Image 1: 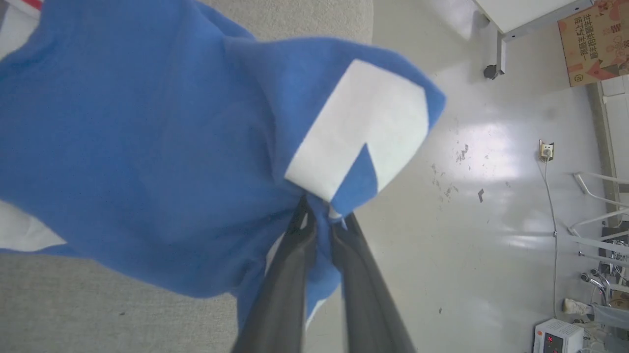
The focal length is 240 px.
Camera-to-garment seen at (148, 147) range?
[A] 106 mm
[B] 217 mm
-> A
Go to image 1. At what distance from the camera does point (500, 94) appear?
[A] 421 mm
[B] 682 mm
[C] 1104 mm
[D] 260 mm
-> C
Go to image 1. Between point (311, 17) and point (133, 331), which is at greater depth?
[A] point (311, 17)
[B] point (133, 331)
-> A
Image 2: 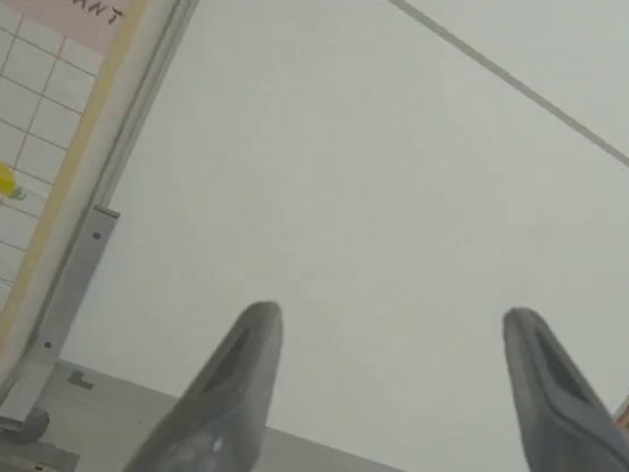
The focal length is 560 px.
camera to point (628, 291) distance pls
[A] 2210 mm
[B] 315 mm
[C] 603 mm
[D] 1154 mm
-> D
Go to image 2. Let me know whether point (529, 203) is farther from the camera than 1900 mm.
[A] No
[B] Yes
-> A
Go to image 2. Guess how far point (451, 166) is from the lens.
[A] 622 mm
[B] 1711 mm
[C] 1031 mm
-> C
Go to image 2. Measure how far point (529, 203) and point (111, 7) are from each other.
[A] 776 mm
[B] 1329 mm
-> A
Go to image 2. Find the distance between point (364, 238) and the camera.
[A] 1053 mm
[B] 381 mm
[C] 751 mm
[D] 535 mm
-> A
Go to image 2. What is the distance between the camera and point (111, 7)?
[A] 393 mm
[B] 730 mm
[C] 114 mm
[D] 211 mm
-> B
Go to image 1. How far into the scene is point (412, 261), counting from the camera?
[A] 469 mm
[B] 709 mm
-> B
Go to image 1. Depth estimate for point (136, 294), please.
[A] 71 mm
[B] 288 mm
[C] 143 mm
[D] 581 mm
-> C
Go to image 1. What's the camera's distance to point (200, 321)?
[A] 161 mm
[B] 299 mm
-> A
